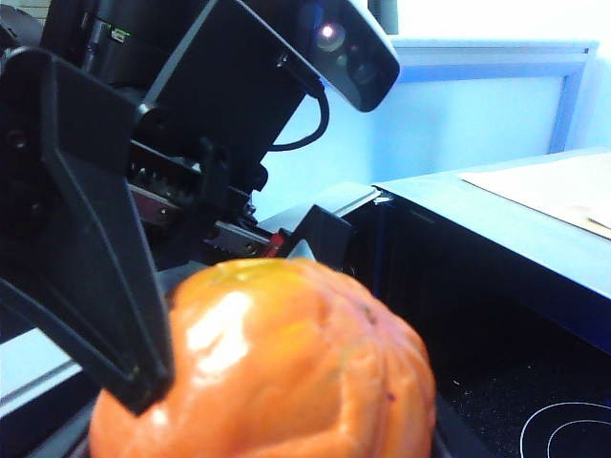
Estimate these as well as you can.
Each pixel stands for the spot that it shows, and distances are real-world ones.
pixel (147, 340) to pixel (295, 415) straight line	29 millimeters
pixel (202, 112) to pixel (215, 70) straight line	15 millimeters
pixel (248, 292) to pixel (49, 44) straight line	176 millimeters
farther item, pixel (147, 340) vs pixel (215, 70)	Pixel (215, 70)
